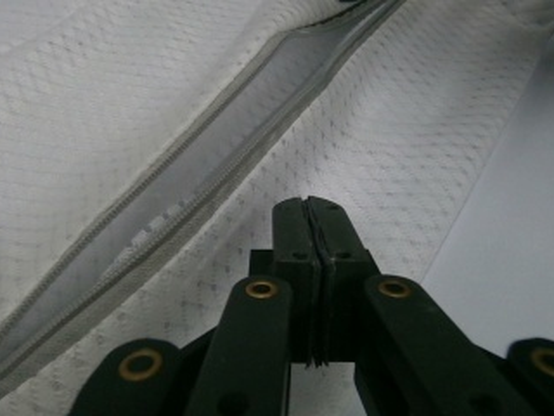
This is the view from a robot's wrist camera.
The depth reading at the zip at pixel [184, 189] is 11.6 cm.
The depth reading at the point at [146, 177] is 11.9 cm.
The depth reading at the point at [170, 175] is 12.1 cm.
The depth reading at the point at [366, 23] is 17.9 cm.
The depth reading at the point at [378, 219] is 12.3 cm.
